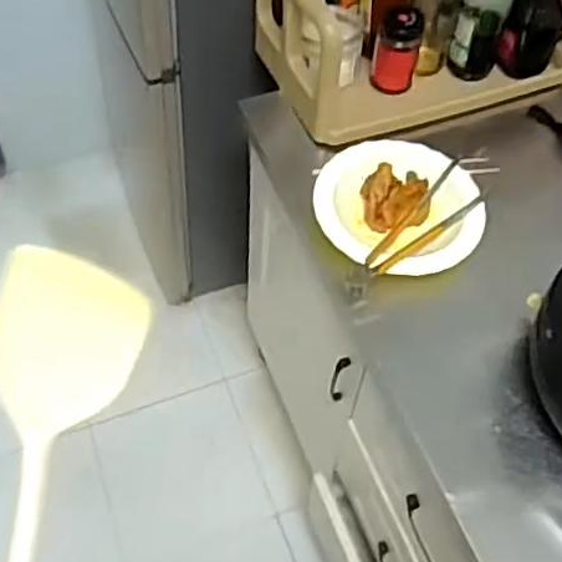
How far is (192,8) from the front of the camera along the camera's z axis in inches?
55.41

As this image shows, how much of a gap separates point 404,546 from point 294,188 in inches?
18.74

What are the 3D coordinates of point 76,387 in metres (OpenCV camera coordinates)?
(-0.114, 0.059, 0.408)

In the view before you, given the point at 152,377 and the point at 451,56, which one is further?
the point at 152,377

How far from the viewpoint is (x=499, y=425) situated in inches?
30.46

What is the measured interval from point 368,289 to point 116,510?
2.978 ft

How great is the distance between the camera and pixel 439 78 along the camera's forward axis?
1044 millimetres

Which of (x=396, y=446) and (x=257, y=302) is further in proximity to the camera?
(x=257, y=302)

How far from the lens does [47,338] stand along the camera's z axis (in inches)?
15.76

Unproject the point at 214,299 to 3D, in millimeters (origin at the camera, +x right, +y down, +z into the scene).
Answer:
(-151, 39, 1648)

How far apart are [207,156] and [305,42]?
628mm

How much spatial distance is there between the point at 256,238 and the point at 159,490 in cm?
60.0

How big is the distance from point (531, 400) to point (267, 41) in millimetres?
597

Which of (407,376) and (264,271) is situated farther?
(264,271)

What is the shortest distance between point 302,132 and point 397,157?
14.3cm

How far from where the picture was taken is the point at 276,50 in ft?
3.222

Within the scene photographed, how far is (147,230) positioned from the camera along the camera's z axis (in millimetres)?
1685

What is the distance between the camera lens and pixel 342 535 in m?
1.129

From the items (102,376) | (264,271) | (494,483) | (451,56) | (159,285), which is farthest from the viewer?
(159,285)

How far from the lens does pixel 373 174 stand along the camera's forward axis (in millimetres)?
883

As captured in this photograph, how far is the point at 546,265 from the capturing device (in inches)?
33.05

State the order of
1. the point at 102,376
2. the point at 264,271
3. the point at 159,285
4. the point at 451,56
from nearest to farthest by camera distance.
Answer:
the point at 102,376
the point at 451,56
the point at 264,271
the point at 159,285

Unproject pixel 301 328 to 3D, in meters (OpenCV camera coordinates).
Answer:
(0.033, 0.077, 1.214)
